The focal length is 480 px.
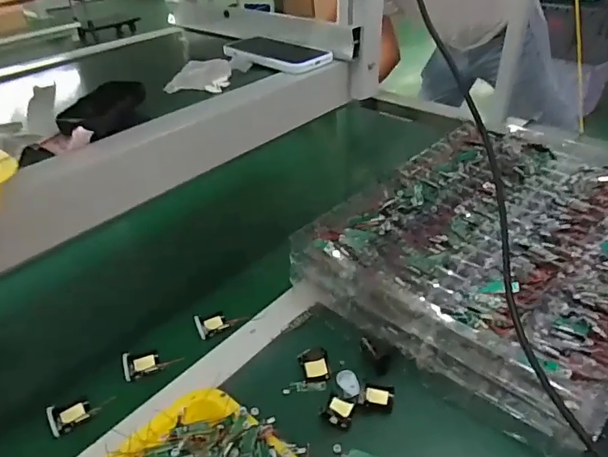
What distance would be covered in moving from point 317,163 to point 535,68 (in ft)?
2.745

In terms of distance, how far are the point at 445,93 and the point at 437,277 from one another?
1.405 metres

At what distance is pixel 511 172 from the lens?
77.5cm

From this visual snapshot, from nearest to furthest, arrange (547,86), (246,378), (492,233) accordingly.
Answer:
1. (246,378)
2. (492,233)
3. (547,86)

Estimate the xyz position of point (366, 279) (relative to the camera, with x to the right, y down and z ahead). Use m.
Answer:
(0.077, 0.063, 0.598)

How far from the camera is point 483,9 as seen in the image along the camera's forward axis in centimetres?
143.2

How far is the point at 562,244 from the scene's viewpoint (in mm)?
629

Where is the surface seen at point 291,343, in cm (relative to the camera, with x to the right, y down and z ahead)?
(-1.7, 15.1, 62.8)

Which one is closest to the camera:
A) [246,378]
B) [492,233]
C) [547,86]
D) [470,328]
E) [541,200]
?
[470,328]

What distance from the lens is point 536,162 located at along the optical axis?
2.628 feet

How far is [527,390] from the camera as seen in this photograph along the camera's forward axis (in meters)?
0.485

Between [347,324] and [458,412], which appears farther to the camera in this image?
[347,324]

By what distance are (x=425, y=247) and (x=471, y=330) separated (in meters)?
0.157

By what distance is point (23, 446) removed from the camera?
20.73 inches

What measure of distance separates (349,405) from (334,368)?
60 millimetres

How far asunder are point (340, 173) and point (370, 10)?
2.312 ft

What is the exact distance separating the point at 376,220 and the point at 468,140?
1.039ft

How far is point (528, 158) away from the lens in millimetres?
805

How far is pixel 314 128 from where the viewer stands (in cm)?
139.9

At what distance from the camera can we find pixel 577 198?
71.6 cm

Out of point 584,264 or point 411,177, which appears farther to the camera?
point 411,177

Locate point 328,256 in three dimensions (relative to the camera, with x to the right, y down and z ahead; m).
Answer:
(0.032, 0.037, 0.629)
